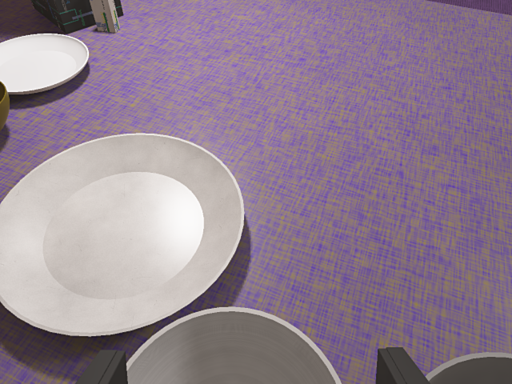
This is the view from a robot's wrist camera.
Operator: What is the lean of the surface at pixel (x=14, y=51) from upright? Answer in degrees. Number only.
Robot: 60
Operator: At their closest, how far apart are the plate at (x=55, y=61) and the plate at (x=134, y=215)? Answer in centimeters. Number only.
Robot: 12.3
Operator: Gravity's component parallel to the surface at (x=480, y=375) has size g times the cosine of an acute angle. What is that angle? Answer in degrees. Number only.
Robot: 6
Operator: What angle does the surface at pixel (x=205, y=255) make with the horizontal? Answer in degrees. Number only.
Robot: 28
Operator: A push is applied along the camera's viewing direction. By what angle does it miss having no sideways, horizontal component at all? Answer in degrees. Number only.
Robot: 41
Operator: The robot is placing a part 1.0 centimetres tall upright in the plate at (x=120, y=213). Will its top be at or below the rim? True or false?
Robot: True.
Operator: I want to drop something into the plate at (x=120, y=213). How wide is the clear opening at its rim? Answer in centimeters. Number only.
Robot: 20.4
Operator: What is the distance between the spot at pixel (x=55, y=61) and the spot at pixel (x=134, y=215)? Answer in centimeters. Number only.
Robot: 29.7
